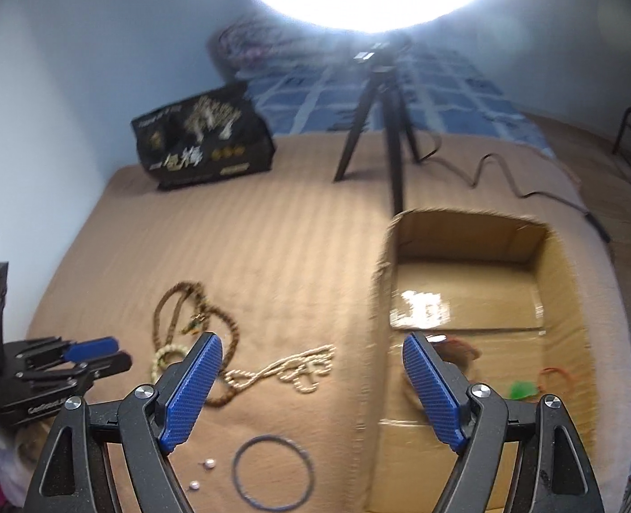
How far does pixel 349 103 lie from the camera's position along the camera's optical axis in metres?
0.575

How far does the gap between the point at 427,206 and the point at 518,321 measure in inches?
6.91

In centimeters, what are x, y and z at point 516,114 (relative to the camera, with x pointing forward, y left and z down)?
(46.9, -48.7, -34.7)

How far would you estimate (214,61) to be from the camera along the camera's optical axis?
0.831m

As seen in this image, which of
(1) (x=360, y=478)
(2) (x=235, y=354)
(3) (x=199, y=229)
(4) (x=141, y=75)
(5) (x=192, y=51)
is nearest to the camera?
(1) (x=360, y=478)

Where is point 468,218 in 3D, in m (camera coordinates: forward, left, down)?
(0.218, -0.136, -0.034)

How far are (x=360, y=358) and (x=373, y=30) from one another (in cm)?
29.9

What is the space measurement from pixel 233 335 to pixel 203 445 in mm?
114

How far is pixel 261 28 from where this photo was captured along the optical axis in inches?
28.47

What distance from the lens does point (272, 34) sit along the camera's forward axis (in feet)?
2.439

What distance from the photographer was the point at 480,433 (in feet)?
0.172

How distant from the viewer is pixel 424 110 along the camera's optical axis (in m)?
0.503

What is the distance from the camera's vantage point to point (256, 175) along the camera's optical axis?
419 mm

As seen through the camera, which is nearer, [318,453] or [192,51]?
[318,453]

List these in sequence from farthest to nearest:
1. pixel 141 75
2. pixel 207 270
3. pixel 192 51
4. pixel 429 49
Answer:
pixel 429 49 → pixel 192 51 → pixel 141 75 → pixel 207 270

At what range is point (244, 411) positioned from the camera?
20.7 cm

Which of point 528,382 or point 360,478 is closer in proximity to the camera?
point 360,478

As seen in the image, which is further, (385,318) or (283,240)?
(283,240)

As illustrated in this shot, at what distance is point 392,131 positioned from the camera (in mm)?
260

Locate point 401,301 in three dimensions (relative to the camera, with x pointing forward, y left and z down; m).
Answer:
(0.238, -0.077, 0.040)

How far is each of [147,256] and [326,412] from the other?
0.329 meters

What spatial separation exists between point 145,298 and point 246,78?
966 mm

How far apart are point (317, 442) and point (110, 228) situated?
50.9 centimetres
